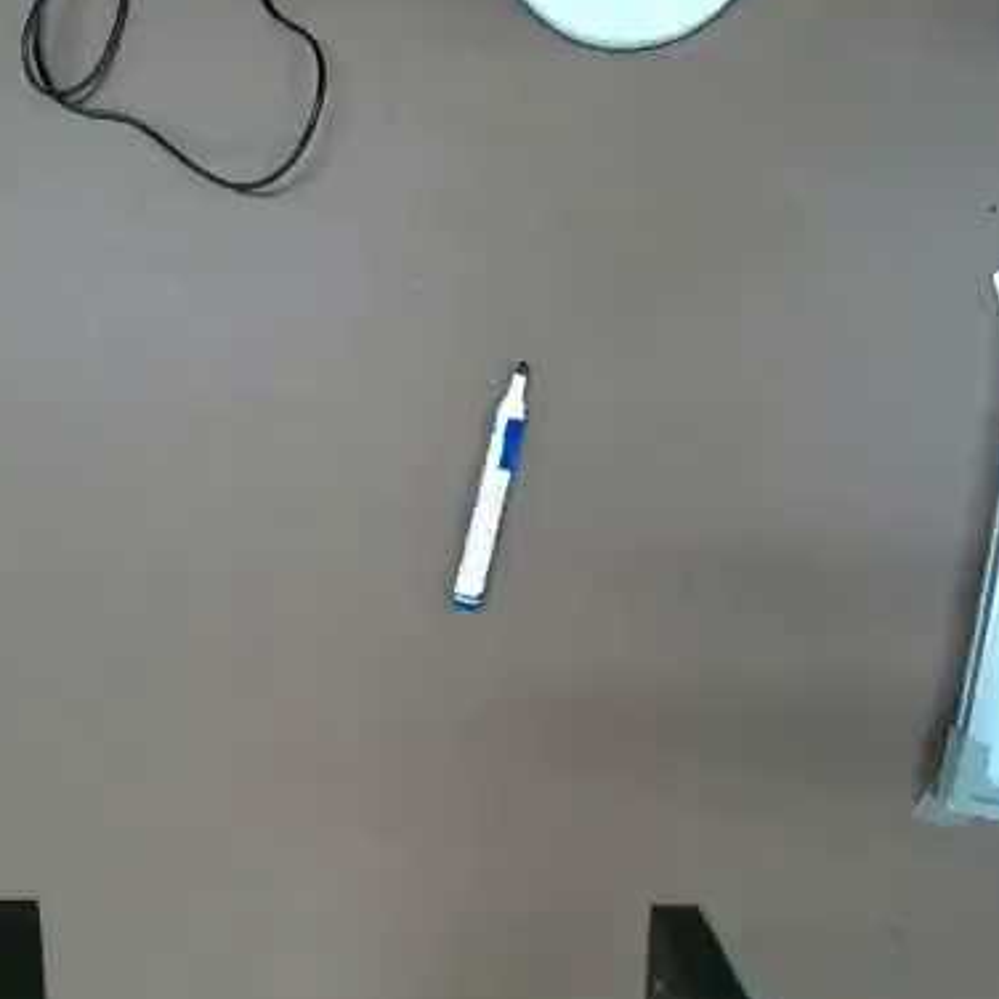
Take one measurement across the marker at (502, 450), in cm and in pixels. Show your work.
Physical size: about 13.8 cm
Edges: (464, 610), (524, 362)
Size in pixels = sqrt((524 - 464)^2 + (610 - 362)^2) = 255 px
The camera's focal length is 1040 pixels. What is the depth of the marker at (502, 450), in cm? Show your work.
Distance = focal length * physical size / size in pixels = 1040 * 13.8 / 255 = 56.3 cm
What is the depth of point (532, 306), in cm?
55.2
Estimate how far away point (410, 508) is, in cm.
57.3
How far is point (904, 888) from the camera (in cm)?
58.9
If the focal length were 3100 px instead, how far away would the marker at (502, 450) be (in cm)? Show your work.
Distance = focal length * physical size / size in pixels = 3100 * 13.8 / 255 = 167.8 cm
